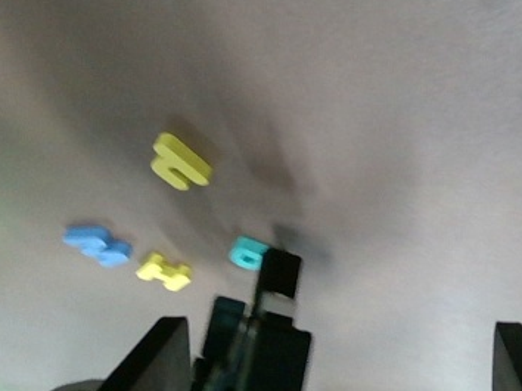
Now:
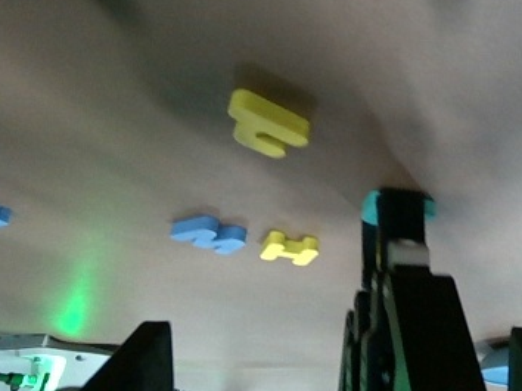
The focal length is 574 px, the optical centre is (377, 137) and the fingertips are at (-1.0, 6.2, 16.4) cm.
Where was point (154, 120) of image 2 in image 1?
[92, 132]
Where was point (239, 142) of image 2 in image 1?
[154, 171]
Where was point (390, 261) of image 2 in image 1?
[261, 308]
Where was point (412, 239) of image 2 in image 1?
[285, 294]
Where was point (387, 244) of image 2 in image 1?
[262, 292]
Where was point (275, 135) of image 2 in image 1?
[184, 172]
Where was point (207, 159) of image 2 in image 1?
[122, 178]
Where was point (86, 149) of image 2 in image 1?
[21, 142]
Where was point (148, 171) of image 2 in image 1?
[66, 175]
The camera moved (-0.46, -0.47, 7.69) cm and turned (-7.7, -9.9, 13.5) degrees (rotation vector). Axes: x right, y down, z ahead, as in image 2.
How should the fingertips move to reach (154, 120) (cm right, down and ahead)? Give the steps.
Match in image 1: (92, 132)
Lens distortion: small
Corrected for the turn = (92, 132) rotated by (7.7, 9.9, -13.5) degrees = (203, 109)
Shift in x = 203 − 154 = 49 px
Pixels from centre = 203 − 377 = -174 px
Depth = (focal length × move right − pixels from centre × move ahead) / shift = (574 × (-0.46) − (-174) × 7.69) / 49 = (-264.04 − (-1338.06)) / 49 = 1074.02 / 49 = 21.9 cm
Right of the camera = (x − centre x) × depth / focal length = (154 − 377) × 21.9 / 574 = -8.5 cm
Down from the camera = (y − centre y) × depth / focal length = (120 − 137) × 21.9 / 574 = -0.6 cm
Offset = (right, down, depth) − fingertips = (-8.5, -0.6, 21.9) − (-1.0, 6.2, 16.4) = (-7.5, -6.8, 5.5) cm
Would the fingertips close on that exact spot? no
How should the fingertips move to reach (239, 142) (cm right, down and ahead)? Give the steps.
Match in image 1: (154, 171)
Lens distortion: small
Corrected for the turn = (154, 171) rotated by (7.7, 9.9, -13.5) degrees = (266, 132)
Shift in x = 266 − 239 = 27 px
Pixels from centre = 266 − 377 = -111 px
Depth = (focal length × move right − pixels from centre × move ahead) / shift = (574 × (-0.46) − (-111) × 7.69) / 27 = (-264.04 − (-853.59)) / 27 = 589.55 / 27 = 21.8 cm
Right of the camera = (x − centre x) × depth / focal length = (239 − 377) × 21.8 / 574 = -5.2 cm
Down from the camera = (y − centre y) × depth / focal length = (142 − 137) × 21.8 / 574 = 0.2 cm
Offset = (right, down, depth) − fingertips = (-5.2, 0.2, 21.8) − (-1.0, 6.2, 16.4) = (-4.2, -6.0, 5.4) cm
Would the fingertips close on that exact spot? no
